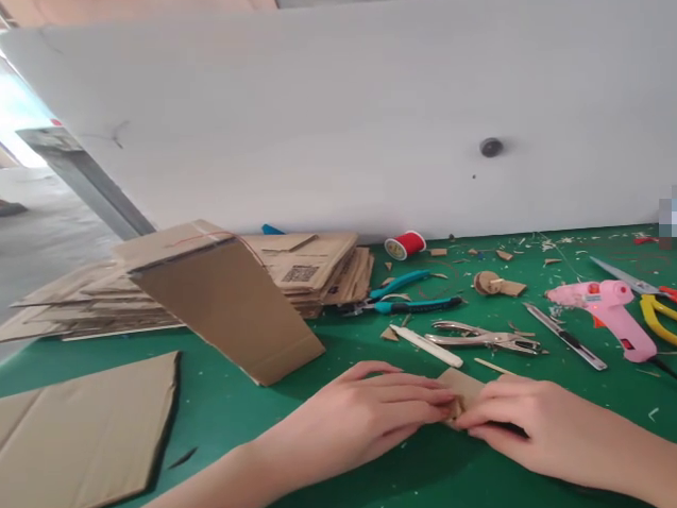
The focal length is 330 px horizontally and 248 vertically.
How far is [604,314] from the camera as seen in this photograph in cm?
26.1

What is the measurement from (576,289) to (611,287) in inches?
1.79

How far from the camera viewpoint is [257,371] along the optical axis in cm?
35.1

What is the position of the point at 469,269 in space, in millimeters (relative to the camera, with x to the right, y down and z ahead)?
(197, 30, 484)

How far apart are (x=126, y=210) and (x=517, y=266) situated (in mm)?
640

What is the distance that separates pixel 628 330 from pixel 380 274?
0.347 metres

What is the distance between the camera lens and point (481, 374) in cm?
29.0

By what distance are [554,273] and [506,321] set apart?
5.84 inches

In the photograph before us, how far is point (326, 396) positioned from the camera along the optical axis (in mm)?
260

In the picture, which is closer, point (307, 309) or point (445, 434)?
point (445, 434)

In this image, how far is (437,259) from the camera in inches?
21.11

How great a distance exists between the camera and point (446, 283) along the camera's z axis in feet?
1.509

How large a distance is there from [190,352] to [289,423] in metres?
0.244

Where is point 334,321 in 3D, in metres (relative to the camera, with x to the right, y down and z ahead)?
(-0.003, 0.115, 0.442)

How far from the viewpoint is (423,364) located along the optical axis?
12.77 inches

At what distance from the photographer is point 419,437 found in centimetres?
25.2

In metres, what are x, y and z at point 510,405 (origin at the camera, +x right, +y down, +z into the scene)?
(0.114, 0.137, 0.194)

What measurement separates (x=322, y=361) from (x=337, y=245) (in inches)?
8.96

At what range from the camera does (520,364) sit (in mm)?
287
